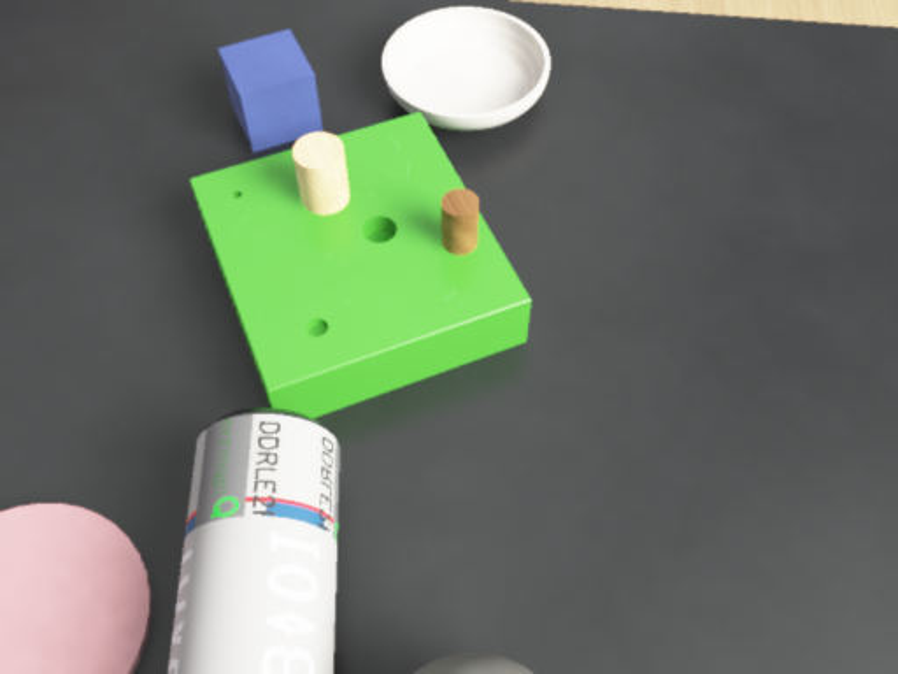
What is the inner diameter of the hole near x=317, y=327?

about 1 cm

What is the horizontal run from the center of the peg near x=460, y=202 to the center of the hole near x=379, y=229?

about 4 cm

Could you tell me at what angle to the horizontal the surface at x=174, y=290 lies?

about 0°

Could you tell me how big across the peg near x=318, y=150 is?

about 2 cm

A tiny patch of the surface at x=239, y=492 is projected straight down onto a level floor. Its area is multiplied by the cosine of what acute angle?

about 8°

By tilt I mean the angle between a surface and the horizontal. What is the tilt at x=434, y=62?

about 1°

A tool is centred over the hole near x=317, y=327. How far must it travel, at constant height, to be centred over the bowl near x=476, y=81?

about 19 cm

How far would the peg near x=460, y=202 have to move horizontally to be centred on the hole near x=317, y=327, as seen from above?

about 7 cm

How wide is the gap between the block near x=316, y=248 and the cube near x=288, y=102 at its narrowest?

about 4 cm

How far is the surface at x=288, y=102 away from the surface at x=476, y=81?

about 10 cm

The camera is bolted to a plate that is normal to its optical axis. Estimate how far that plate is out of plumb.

about 56°

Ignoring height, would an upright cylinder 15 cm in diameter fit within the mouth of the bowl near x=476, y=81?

no

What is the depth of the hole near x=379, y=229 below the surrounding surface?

about 1 cm

